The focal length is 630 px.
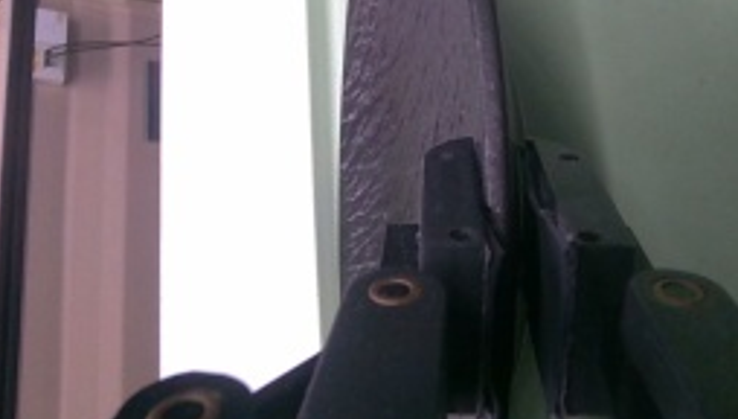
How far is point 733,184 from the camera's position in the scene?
0.134m

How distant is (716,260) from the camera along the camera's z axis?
0.453 feet

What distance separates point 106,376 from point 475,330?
1.593 meters

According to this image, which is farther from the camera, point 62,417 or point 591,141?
point 62,417

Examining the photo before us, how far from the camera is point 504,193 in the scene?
8.9 cm

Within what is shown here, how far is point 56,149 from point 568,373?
163.5 cm

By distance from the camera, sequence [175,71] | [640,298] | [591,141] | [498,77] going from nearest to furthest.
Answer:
1. [640,298]
2. [498,77]
3. [591,141]
4. [175,71]

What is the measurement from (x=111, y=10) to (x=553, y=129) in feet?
5.470

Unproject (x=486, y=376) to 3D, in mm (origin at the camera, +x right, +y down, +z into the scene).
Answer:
(15, 21, 82)

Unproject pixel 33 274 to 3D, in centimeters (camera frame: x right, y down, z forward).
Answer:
(-72.6, 13.8, 147.3)

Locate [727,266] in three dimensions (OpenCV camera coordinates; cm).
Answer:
(8.1, 1.3, 13.5)

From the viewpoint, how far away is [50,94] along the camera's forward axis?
5.026ft

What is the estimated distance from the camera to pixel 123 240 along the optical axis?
5.191 feet

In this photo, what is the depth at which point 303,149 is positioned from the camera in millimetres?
337

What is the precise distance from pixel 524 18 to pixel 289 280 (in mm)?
203

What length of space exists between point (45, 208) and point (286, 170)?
133.2 cm

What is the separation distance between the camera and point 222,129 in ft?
1.494

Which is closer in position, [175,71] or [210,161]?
[210,161]

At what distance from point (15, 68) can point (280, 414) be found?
160.7 centimetres

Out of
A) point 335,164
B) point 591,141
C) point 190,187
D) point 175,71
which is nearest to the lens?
point 591,141

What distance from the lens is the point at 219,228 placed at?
0.449 m

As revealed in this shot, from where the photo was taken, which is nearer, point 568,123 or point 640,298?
point 640,298

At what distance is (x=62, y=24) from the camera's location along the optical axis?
1559 mm
